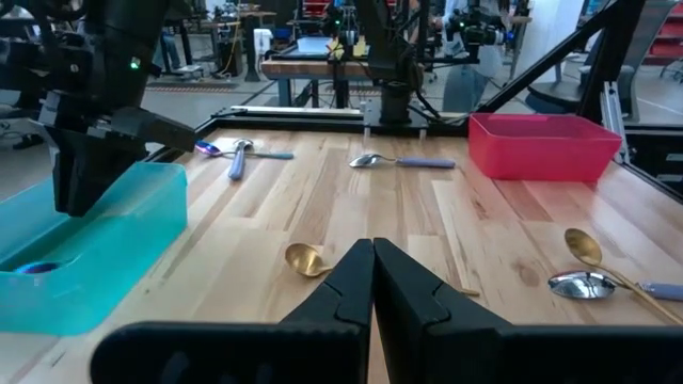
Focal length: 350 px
Input: Please say distance from gripper finger tip until the silver spoon at (366,160). Answer in centimetres. Leave out the unit.
Output: 44.9
